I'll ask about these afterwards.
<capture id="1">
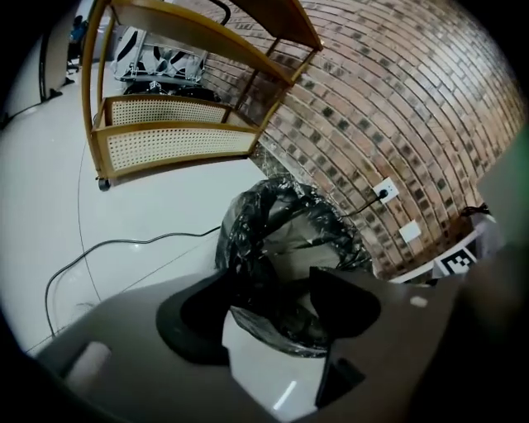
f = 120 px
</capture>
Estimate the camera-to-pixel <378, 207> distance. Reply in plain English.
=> I'd say 451 mm.
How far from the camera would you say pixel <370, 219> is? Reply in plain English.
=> 487 mm.
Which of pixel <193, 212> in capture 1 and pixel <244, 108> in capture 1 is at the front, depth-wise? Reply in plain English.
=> Going with pixel <193, 212> in capture 1.
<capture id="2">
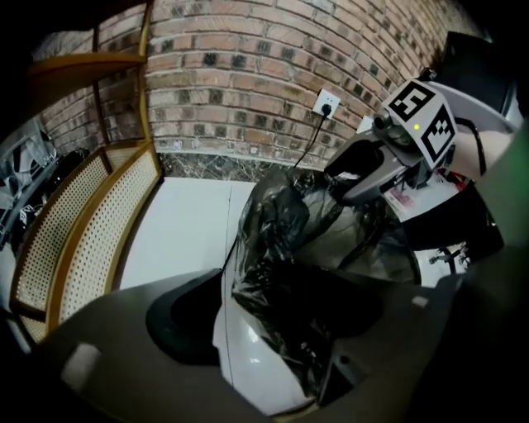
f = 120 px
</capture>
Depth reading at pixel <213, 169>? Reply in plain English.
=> Maybe 492 mm.
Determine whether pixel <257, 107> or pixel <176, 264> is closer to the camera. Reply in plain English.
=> Pixel <176, 264> is nearer.
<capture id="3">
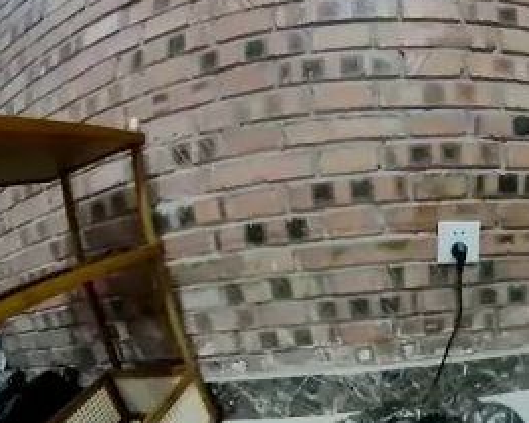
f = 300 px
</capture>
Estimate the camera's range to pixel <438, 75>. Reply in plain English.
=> 540 mm from the camera.
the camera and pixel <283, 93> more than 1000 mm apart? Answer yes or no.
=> no
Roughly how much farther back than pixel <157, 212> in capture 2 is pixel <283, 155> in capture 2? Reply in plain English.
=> Just about 157 mm.
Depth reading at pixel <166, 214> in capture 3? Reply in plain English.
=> Roughly 740 mm from the viewpoint.
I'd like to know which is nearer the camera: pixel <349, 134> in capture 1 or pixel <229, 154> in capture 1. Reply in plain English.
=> That would be pixel <349, 134> in capture 1.
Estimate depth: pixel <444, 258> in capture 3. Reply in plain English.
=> Looks like 534 mm.
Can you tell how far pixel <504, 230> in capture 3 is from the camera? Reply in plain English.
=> Looks like 498 mm.
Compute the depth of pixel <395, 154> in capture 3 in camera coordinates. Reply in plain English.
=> Close to 573 mm.
